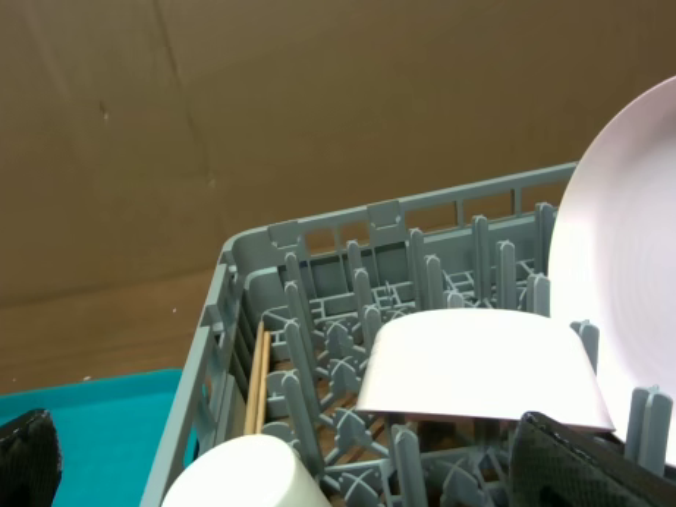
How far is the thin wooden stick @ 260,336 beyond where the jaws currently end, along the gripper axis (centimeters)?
28.5 cm
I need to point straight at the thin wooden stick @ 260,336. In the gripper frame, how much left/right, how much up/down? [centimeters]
left 2.2 cm / down 16.4 cm
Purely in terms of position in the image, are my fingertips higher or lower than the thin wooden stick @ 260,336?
lower
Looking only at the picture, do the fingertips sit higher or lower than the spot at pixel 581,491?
higher
